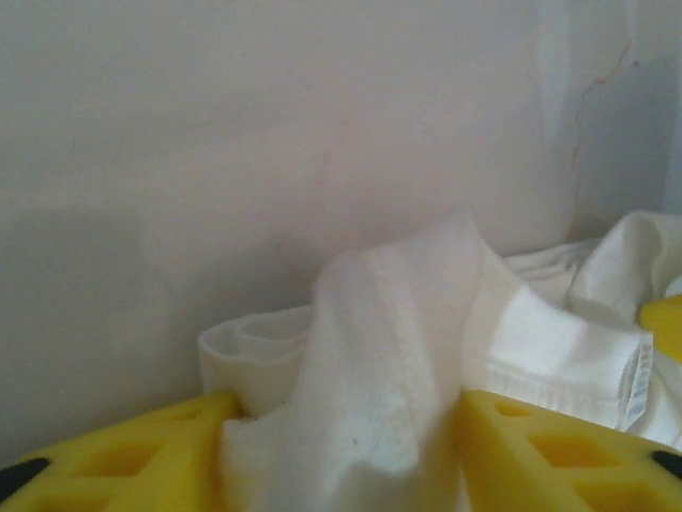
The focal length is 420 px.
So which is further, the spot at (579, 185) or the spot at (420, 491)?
The spot at (579, 185) lies farther out.
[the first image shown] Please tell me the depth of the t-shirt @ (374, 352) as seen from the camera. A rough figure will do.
About 0.08 m.
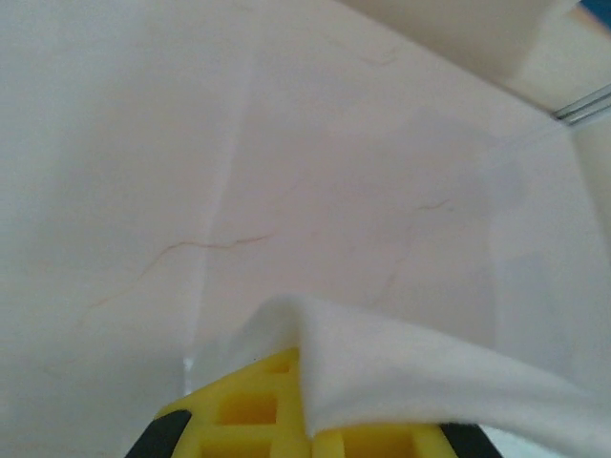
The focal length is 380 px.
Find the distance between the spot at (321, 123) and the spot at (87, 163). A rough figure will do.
About 0.19 m.
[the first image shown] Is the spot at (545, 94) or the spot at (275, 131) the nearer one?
Closer: the spot at (275, 131)
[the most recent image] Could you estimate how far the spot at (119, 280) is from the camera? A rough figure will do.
The depth is 0.21 m.
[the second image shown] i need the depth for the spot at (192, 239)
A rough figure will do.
The spot at (192, 239) sits about 0.24 m away.
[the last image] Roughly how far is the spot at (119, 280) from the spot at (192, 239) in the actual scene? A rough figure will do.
It's about 0.05 m.
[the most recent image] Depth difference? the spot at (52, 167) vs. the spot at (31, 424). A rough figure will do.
0.04 m, approximately.
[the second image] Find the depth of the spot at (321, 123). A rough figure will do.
The spot at (321, 123) sits about 0.33 m away.
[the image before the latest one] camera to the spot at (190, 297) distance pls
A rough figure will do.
It's 0.09 m away.
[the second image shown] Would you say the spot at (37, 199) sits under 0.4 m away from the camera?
Yes
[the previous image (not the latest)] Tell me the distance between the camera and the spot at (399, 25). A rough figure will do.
0.12 m.
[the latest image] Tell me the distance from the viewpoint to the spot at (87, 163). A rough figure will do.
Close to 0.22 m.
